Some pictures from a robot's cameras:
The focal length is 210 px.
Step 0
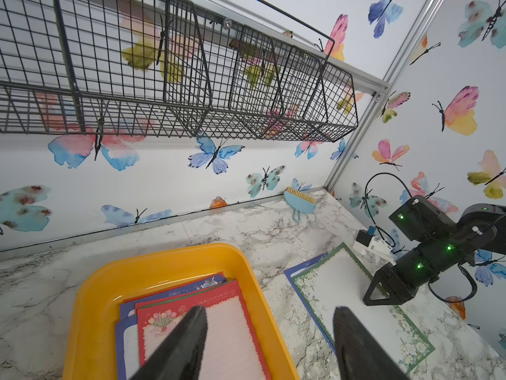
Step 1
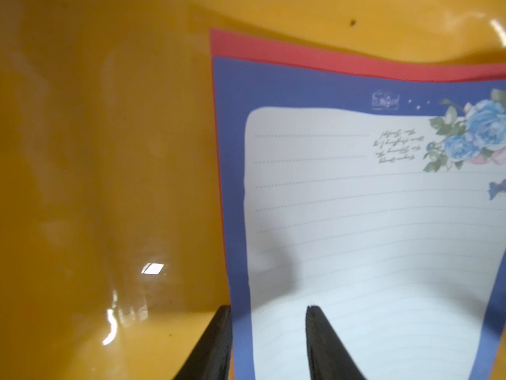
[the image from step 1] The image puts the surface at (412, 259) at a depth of 4.4 inches.
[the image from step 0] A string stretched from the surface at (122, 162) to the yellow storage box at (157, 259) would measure 6.6 inches.
